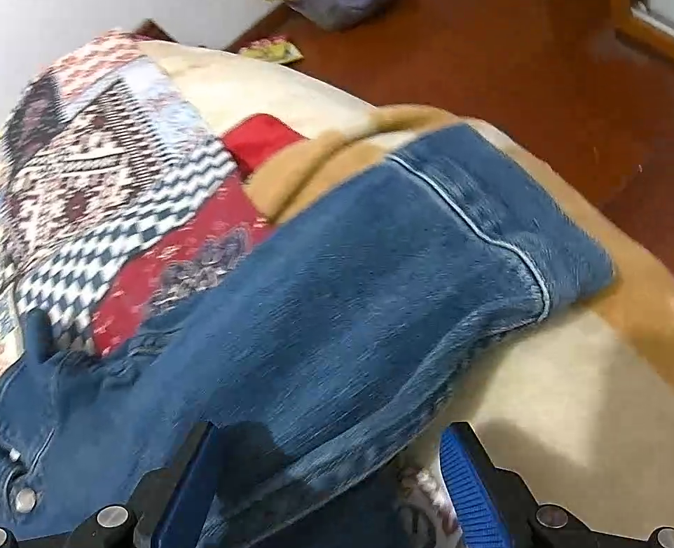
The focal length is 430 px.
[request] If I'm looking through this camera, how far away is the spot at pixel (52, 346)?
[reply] 25.7 centimetres
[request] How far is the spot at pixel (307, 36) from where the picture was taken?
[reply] 122.4 centimetres
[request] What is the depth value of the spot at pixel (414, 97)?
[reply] 93.4 centimetres
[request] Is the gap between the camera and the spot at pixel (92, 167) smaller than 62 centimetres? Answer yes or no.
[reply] yes
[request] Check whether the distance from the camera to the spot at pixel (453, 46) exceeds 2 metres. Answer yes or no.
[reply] no
